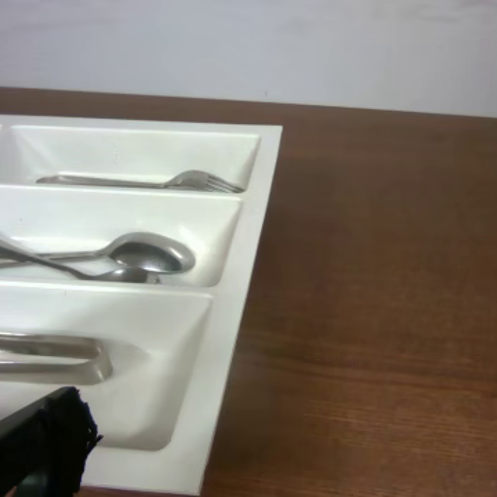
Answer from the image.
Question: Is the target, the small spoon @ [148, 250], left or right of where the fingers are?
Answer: left

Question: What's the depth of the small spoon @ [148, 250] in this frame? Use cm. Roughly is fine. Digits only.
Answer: 36

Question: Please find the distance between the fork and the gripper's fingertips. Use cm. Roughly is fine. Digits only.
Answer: 37

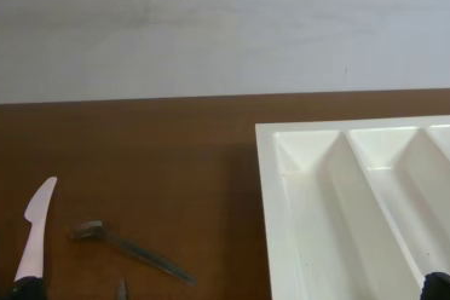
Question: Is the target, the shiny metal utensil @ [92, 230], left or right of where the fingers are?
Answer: left

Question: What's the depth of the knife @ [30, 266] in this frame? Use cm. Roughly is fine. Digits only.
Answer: 33

